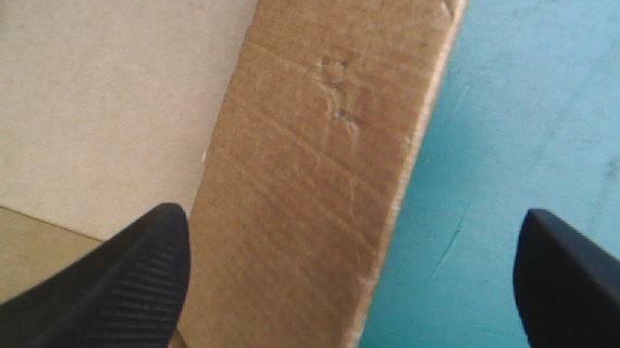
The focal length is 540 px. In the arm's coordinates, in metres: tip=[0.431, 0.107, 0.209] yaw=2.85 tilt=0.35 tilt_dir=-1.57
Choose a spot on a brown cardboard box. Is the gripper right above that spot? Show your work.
Brown cardboard box: at (381, 25)
Where the gripper would land: (357, 228)
Gap right in the image ≈ 0.004 m
Gap up in the image ≈ 0.052 m
Image right, in the arm's axes = (cos(yaw), sin(yaw)) = (cos(2.85), sin(2.85)) = (-0.958, 0.287)
Image up, in the arm's axes = (-sin(yaw), cos(yaw)) = (-0.287, -0.958)
Move = gap right × image right + gap up × image up = 0.004 × (-0.958, 0.287) + 0.052 × (-0.287, -0.958) = (-0.019, -0.049) m
Target = tip + move = (0.431, 0.107) + (-0.019, -0.049) = (0.412, 0.058) m
Distance to move = √((-0.019)² + (-0.049)²) = 0.053 m
Lined up (within 0.02 m)? 0.053 ≥ 0.02, so no
